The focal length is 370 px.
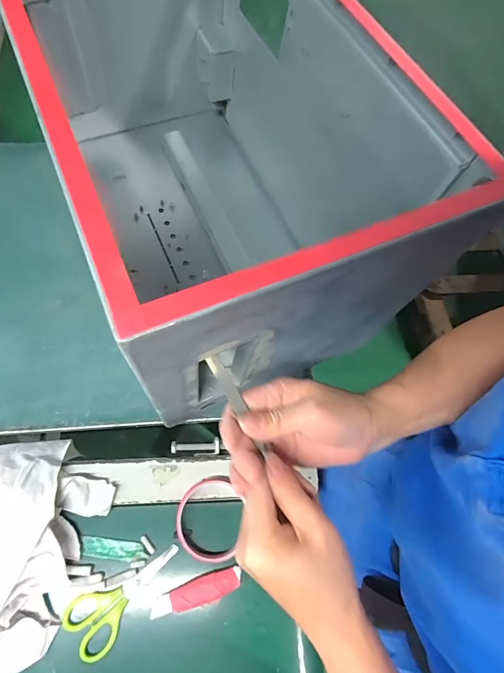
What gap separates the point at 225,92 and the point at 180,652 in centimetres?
77.3

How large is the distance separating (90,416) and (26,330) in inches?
6.16

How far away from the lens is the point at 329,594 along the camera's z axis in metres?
0.21

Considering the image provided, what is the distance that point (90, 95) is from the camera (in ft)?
1.83

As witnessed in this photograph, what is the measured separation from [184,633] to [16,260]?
52.4 centimetres

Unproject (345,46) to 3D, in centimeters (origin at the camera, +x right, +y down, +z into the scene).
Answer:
(9.4, -29.7, 37.7)

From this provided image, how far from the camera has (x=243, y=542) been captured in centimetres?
22.4

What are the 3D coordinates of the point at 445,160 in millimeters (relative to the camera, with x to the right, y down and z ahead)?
(161, -149, 319)

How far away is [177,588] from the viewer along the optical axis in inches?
16.25

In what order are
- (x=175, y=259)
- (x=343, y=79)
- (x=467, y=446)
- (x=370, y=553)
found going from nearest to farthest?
1. (x=467, y=446)
2. (x=370, y=553)
3. (x=343, y=79)
4. (x=175, y=259)

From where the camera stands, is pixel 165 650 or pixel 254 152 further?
pixel 254 152

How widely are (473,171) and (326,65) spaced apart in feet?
0.75

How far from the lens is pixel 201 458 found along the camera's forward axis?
465mm

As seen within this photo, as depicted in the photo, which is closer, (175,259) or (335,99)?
(335,99)

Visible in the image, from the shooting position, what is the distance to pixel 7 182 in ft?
1.85

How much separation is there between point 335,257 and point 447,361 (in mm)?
146

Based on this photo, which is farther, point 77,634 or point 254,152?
point 254,152

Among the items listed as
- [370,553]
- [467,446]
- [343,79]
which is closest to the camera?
[467,446]

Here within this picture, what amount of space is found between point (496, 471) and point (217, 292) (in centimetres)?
18.2

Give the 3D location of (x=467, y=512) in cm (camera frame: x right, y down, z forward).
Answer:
(12.3, 10.1, 22.9)

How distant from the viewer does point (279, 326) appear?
0.955 ft

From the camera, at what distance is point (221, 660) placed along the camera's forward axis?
39.9 centimetres

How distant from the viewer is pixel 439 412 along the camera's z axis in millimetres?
302
